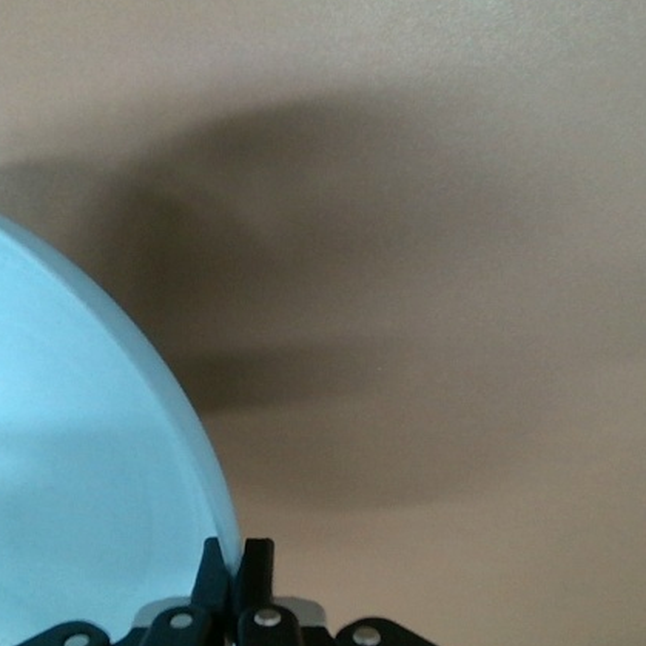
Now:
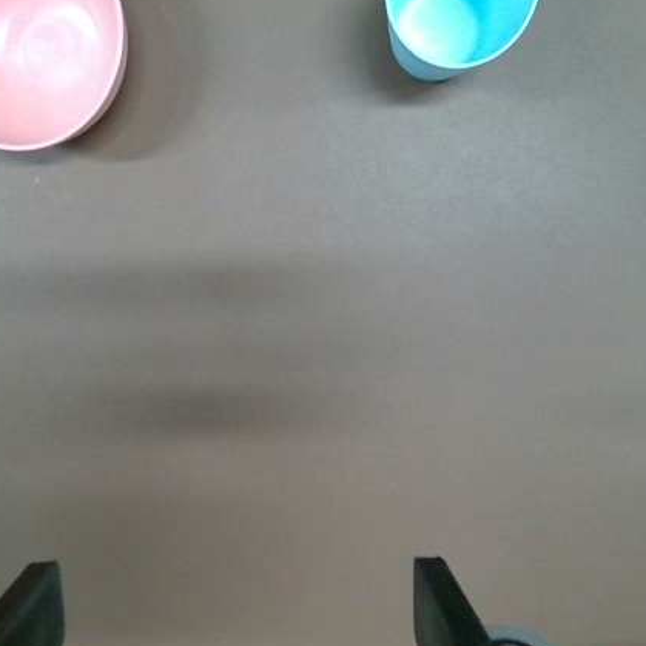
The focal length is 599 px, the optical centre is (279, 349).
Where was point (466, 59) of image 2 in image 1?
out of view
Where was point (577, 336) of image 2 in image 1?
[627, 237]
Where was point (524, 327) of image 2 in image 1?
[536, 235]
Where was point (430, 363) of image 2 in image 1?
[392, 312]
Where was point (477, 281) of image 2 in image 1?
[447, 173]
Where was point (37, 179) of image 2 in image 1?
out of view
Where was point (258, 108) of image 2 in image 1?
out of view
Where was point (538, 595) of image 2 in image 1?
[590, 591]
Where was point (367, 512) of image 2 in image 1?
[339, 517]
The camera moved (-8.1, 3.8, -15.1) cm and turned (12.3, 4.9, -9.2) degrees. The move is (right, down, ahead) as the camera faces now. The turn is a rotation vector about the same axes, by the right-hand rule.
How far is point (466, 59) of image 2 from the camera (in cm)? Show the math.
Match in image 1: out of view, so can't triangulate
Depth ≈ 37.1 cm
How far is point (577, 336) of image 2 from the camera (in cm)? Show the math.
Match in image 1: (627, 237)
Lens distortion: small
Corrected for the turn = (627, 237) rotated by (-12.3, -4.9, 9.2) degrees = (562, 418)
Disparity in y = 418 − 336 = 82 px
Pixels from centre = 418 − 349 = 69 px
Depth = (focal length × move down − pixels from centre × move ahead) / disparity = (599 × 3.8 − 69 × (-15.1)) / 82 = (2276.2 − (-1041.9)) / 82 = 3318.1 / 82 = 40.5 cm
